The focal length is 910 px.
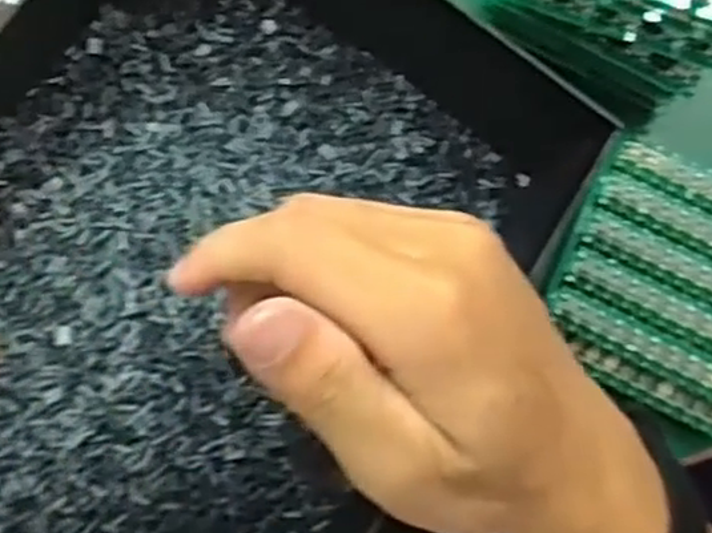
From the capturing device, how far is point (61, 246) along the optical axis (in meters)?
0.299

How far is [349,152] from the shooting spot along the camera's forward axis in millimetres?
341

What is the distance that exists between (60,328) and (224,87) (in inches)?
4.30

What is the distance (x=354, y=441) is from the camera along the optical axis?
0.217 metres

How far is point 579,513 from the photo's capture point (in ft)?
0.811

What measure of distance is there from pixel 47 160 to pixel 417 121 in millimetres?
141

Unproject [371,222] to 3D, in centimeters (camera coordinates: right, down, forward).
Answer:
(0.3, -1.1, 23.0)

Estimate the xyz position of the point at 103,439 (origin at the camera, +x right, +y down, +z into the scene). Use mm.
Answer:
(-82, 56, 286)

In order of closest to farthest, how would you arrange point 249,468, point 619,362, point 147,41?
point 249,468
point 147,41
point 619,362

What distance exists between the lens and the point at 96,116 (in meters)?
0.319

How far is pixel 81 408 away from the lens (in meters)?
0.287

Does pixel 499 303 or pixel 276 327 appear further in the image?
pixel 499 303

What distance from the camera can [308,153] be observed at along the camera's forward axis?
33.5 cm

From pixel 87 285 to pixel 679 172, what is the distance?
9.49 inches

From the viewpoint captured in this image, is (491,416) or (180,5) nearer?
(491,416)

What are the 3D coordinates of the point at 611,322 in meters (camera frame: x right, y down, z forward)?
(0.096, 0.021, 0.364)

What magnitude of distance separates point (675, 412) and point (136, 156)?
229 millimetres

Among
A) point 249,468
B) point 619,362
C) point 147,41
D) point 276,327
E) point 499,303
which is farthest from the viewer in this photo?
point 619,362

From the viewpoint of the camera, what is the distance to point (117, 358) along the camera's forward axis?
28.8 centimetres

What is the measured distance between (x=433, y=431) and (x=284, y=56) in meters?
0.178

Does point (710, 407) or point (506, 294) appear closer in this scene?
point (506, 294)

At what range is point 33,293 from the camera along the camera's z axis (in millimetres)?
295

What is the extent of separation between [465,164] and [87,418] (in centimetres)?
17.2
